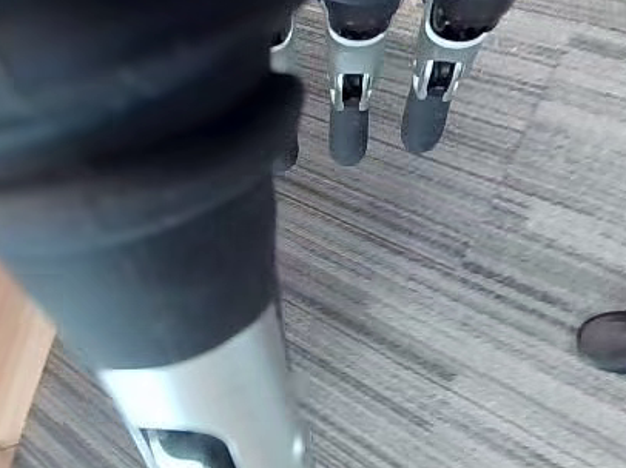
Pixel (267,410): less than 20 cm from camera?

Yes.

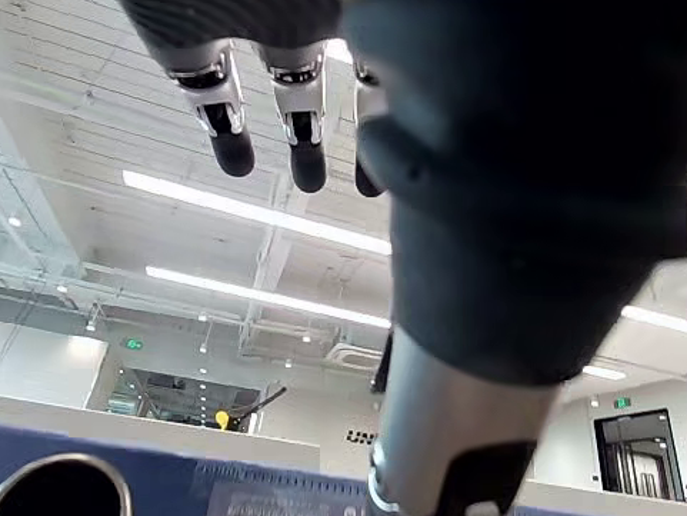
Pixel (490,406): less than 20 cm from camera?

Yes.

